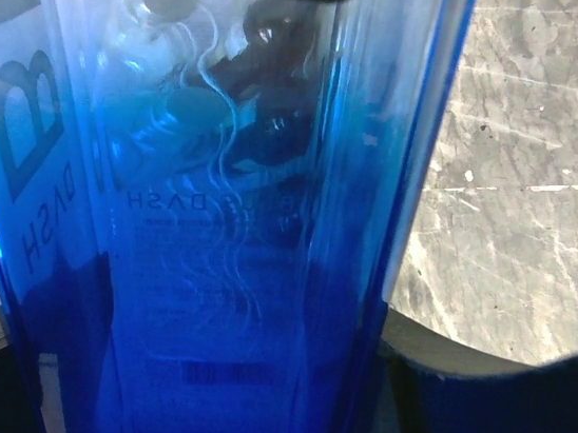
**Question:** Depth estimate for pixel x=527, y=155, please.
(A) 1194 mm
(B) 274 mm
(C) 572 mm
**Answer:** B

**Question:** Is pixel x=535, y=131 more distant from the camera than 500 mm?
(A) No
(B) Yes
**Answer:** A

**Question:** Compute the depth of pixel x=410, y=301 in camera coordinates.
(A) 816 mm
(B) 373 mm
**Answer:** B

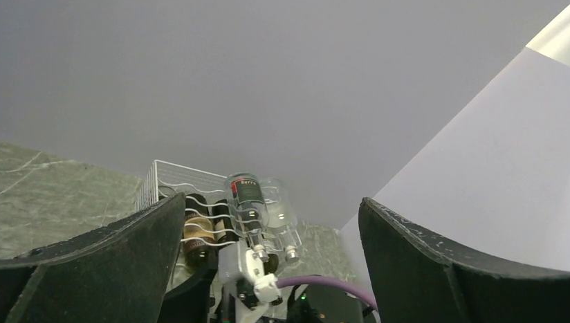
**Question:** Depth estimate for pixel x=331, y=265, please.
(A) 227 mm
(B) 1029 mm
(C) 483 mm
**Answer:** B

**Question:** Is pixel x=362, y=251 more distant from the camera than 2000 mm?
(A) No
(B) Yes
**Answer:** A

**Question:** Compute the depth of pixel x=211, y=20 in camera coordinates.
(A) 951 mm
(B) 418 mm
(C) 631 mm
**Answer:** C

